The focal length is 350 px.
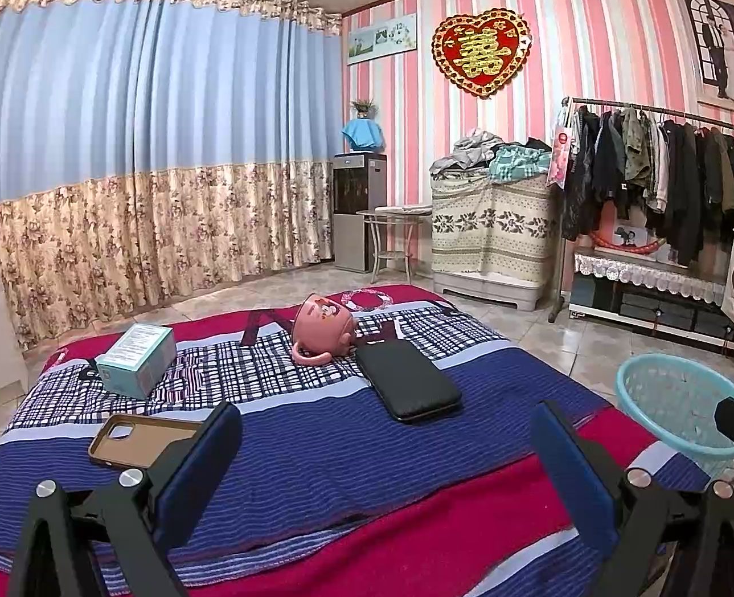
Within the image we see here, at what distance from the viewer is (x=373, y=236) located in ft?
9.43

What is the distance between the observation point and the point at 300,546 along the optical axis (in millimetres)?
200

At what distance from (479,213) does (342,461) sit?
6.638 ft

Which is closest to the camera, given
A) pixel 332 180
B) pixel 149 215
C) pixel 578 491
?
pixel 578 491

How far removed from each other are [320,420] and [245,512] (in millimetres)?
134

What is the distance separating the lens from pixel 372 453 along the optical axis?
29.7cm

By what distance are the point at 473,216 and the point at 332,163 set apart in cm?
147.9

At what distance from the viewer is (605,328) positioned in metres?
1.74

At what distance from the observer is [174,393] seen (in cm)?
37.7

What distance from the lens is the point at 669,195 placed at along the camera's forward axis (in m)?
1.26

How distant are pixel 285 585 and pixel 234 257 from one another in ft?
8.89

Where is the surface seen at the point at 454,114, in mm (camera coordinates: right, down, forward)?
(667, -1448, 2440)

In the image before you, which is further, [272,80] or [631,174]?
[272,80]

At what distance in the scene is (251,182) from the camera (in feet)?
8.47

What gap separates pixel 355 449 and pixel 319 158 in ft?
9.97

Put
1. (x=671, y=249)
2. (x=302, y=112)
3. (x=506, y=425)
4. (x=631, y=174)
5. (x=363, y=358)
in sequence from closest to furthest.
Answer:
(x=506, y=425) < (x=363, y=358) < (x=631, y=174) < (x=671, y=249) < (x=302, y=112)

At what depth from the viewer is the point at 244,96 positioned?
90.81 inches

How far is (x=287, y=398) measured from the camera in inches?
15.12

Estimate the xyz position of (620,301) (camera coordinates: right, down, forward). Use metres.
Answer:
(1.493, 0.010, 1.686)

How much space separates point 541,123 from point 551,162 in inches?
24.06

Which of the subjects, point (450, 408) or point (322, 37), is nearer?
point (450, 408)

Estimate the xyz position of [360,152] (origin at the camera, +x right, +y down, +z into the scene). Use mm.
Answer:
(-65, -1212, 2764)

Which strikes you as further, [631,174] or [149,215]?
[149,215]
